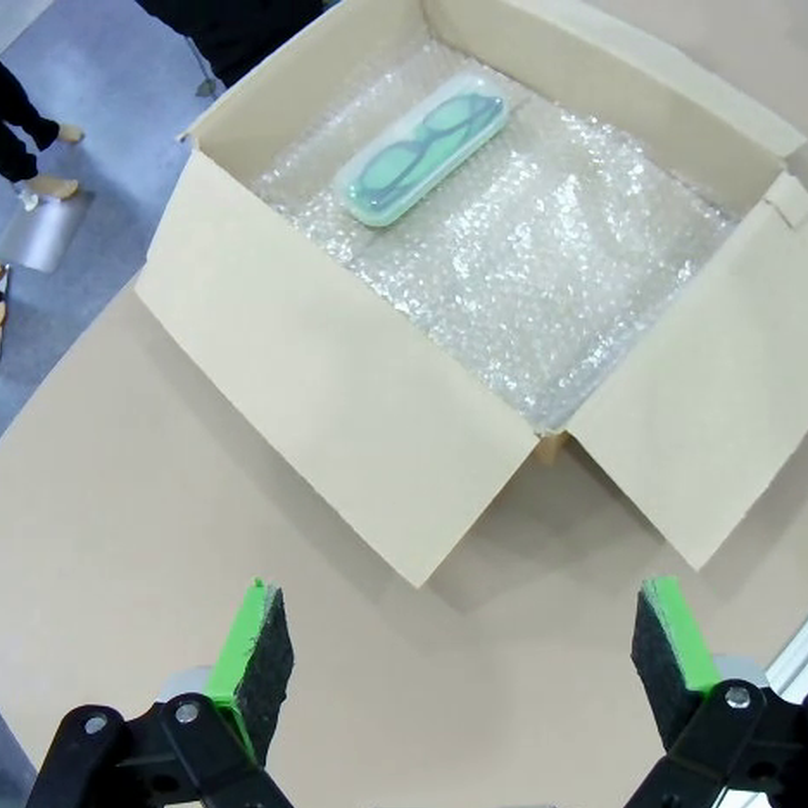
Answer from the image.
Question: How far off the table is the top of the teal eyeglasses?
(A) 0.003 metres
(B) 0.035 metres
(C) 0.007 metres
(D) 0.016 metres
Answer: (B) 0.035 metres

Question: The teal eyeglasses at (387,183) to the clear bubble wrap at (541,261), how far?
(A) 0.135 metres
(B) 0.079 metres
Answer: (A) 0.135 metres

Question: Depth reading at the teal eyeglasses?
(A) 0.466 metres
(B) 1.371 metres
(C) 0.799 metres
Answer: (A) 0.466 metres

